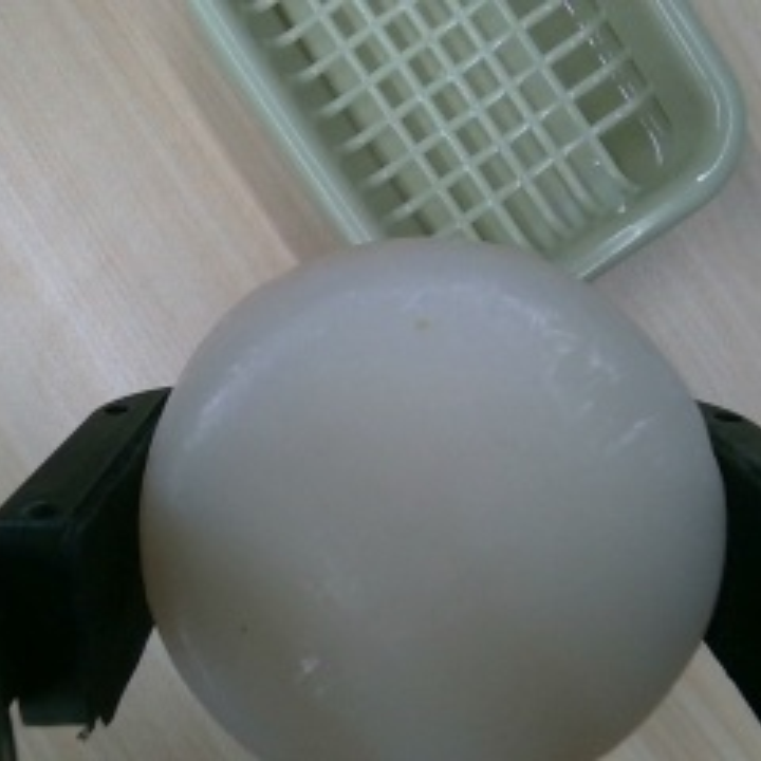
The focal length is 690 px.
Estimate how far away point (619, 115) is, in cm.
15.6
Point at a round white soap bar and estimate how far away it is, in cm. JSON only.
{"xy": [432, 505], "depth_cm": 7.1}
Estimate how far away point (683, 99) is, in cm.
14.7
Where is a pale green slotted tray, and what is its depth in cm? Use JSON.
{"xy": [527, 122], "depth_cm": 15.9}
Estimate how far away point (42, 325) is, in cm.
18.5
